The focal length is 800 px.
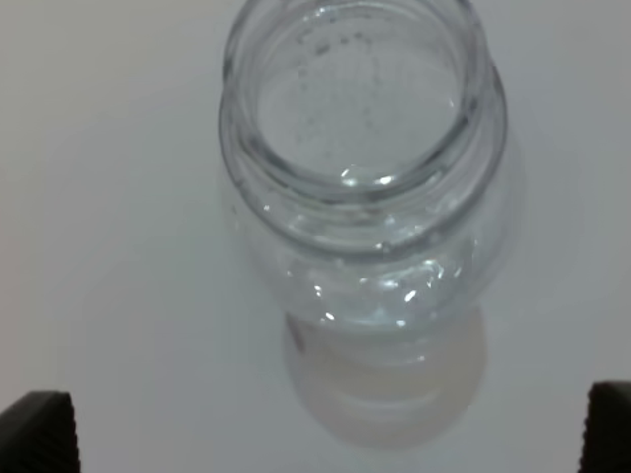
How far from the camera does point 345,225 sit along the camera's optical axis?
0.244 meters

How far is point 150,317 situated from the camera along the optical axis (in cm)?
24.4

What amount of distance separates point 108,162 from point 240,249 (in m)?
0.053

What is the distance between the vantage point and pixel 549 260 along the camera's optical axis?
0.770ft

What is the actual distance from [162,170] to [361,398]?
0.309 ft

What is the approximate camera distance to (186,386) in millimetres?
237

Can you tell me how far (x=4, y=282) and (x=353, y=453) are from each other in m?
0.119

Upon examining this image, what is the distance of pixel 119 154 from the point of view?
0.847 ft

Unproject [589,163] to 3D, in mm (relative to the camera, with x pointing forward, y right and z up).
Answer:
(240, 81, 22)

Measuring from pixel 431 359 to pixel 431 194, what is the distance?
0.049 m

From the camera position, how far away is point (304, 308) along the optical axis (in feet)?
0.783

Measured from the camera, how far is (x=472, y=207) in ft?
0.790

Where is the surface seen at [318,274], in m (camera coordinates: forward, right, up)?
(0.241, 0.001, -0.011)

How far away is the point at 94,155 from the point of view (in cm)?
25.9

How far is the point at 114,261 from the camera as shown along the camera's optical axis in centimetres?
24.9

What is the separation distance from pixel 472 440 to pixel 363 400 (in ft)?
0.102

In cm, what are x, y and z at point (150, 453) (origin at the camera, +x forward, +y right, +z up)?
(23.3, -4.7, -6.2)

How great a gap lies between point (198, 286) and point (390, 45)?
9.7 cm
